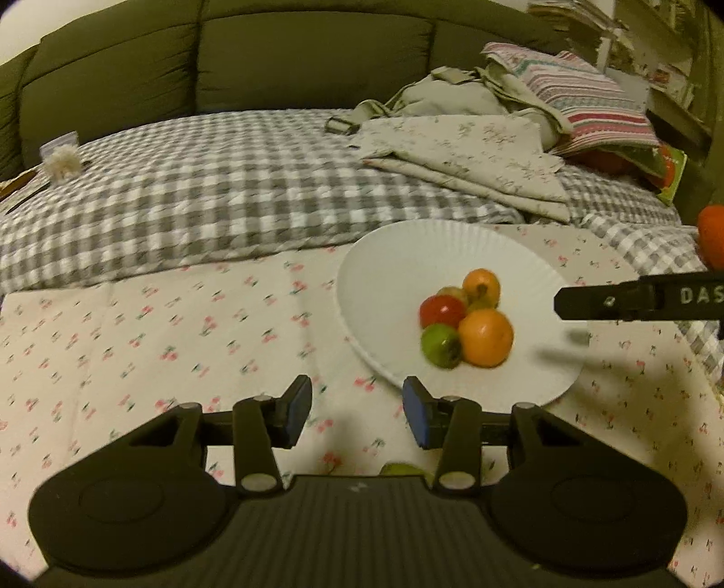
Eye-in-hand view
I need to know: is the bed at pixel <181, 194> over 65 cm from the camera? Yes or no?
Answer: no
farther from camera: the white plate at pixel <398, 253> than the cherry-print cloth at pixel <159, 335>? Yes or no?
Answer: yes
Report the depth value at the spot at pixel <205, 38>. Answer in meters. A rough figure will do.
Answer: 0.57 m
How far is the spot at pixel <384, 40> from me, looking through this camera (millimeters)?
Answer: 624 mm
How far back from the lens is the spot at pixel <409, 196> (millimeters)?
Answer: 368 mm
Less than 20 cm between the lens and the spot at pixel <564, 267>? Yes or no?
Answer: no
